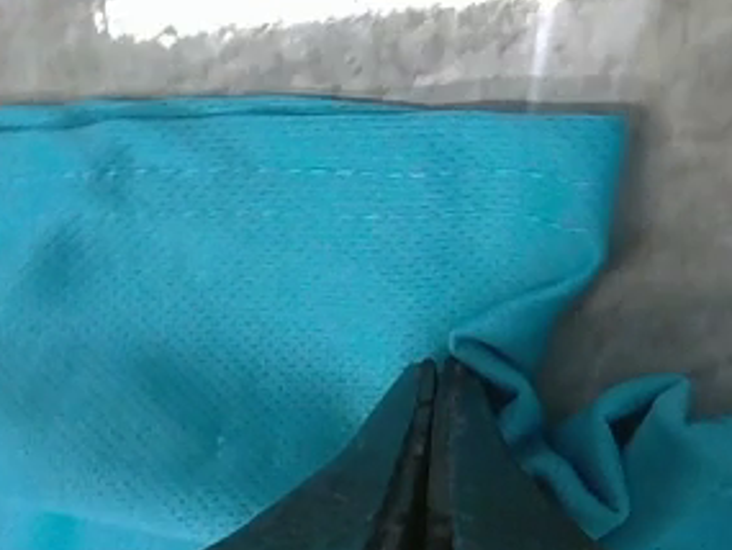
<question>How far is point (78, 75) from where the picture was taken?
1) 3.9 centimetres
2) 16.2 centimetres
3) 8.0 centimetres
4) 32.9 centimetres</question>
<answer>2)</answer>
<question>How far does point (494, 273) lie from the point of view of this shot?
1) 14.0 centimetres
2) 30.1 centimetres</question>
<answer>1)</answer>
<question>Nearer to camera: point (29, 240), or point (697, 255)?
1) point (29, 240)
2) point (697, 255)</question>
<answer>2)</answer>
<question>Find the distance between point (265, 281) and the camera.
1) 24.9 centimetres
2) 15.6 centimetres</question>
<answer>2)</answer>
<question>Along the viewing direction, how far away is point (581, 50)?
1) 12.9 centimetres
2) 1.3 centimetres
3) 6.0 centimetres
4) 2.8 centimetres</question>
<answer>1)</answer>
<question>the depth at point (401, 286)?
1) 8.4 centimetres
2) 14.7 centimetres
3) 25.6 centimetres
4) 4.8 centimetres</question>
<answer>2)</answer>
